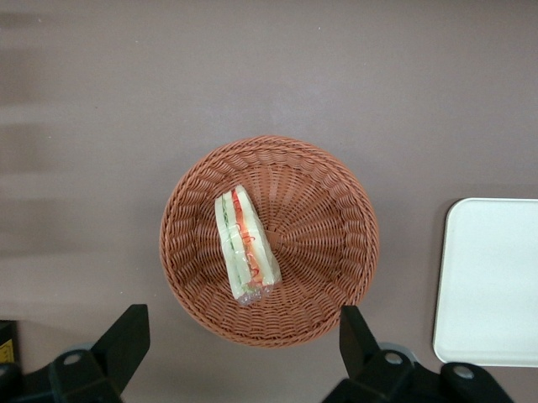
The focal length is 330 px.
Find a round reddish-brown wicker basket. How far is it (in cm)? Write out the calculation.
Pixel: (313, 206)
Edges: (192, 316), (343, 166)
Apparent span = √((343 - 192)² + (316 - 166)²) = 213 px
Real span ≈ 29.1 cm
Depth = focal length · real span / apparent span = 330 · 29.1 / 213 = 45.1 cm
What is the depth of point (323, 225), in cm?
47.0
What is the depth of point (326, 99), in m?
0.46
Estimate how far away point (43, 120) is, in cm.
47.0
